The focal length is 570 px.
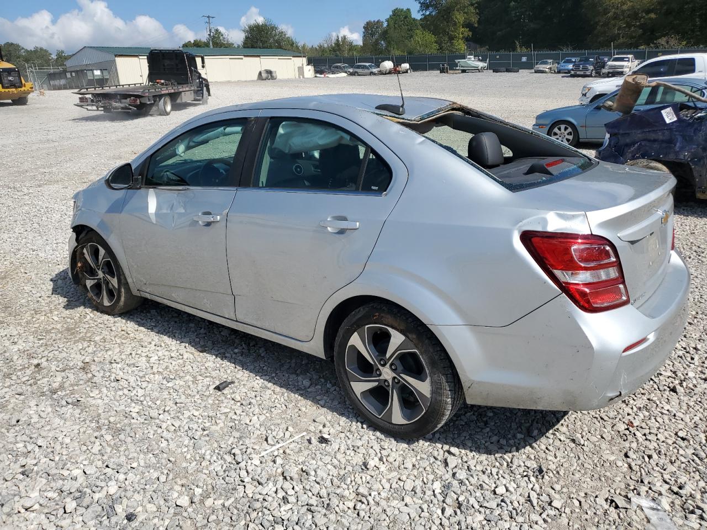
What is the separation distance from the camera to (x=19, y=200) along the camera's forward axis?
30.8 feet

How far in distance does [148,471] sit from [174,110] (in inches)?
975

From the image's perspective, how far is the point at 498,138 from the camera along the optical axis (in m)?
3.70

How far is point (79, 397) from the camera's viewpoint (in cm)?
349

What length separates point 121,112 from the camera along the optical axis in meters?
23.8

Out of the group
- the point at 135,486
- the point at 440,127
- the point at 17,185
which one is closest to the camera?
the point at 135,486

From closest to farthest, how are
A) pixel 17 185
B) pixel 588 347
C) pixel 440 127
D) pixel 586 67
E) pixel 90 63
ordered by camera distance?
1. pixel 588 347
2. pixel 440 127
3. pixel 17 185
4. pixel 586 67
5. pixel 90 63

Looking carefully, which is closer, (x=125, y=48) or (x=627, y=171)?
(x=627, y=171)

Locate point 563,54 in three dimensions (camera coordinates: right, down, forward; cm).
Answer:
(2026, -2031, 5519)

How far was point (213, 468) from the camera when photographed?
2820mm

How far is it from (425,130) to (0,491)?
280cm

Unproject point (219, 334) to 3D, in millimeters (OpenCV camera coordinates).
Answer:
(-1005, 522, 4277)

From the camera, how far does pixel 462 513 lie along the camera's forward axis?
2486 mm

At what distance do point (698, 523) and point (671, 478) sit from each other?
267mm

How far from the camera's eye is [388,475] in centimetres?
273

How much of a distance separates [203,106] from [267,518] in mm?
27162

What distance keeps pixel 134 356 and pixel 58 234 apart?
13.3 feet

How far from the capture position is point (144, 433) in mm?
3117

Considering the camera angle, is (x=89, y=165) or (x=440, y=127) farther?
(x=89, y=165)

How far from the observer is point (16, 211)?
859cm

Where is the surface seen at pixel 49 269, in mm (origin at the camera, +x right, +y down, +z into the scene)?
(-3149, 43, 5930)

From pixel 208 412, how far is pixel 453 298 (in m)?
1.64

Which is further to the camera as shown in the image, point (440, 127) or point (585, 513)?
point (440, 127)
